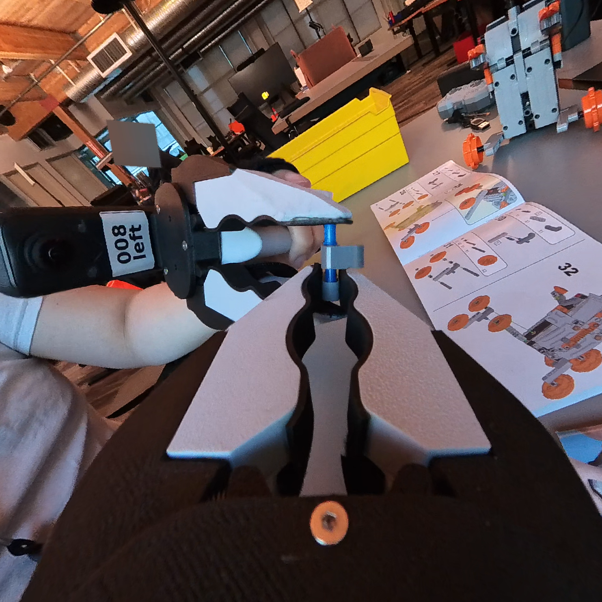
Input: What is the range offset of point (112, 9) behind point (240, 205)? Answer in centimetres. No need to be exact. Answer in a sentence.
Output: Compared with point (240, 205), point (112, 9) is farther from the lens by 225 cm.
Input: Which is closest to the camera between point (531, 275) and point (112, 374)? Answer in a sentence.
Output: Between point (112, 374) and point (531, 275), the nearer to the camera turns out to be point (531, 275).
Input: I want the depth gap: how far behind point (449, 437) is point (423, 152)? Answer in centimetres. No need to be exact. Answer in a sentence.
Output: The distance from the camera to point (423, 152) minus the distance to point (449, 437) comes out to 45 cm.
